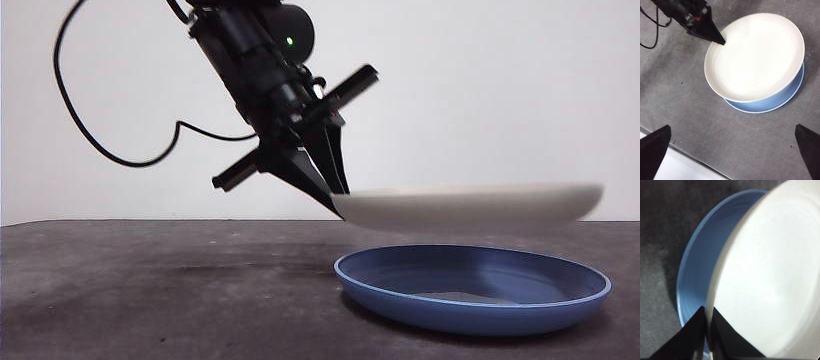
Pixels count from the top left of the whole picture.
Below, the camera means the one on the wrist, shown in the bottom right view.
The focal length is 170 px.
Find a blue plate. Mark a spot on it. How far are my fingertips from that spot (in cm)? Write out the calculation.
Where the fingertips would meet: pixel (709, 311), depth ≈ 12.3 cm
Blue plate: pixel (697, 270), depth ≈ 17.7 cm
Ahead = object depth - fingertip depth = 17.7 - 12.3 = 5.4 cm
Right of the fingertips ≈ -1.1 cm
Down from the fingertips ≈ -2.9 cm
Straight-line distance = sqrt(ahead^2 + right^2 + down^2) = sqrt(5.4^2 + (-1.1)^2 + (-2.9)^2) = 6.2 cm
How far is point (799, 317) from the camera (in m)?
0.220
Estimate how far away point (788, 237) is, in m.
0.159
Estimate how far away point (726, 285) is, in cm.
13.5
